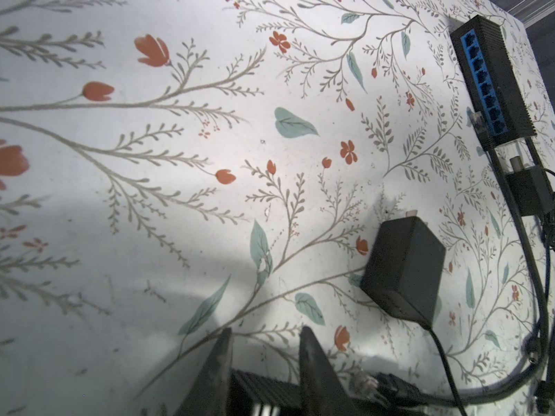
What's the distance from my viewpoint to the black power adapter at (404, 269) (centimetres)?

12.9 centimetres.

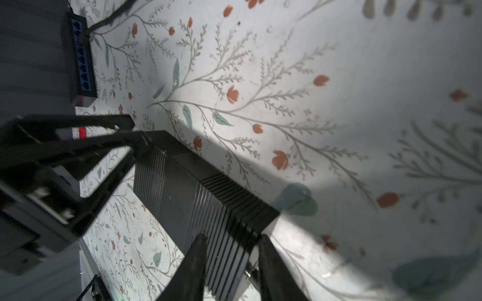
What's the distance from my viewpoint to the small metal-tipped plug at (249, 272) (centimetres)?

6.6 centimetres.

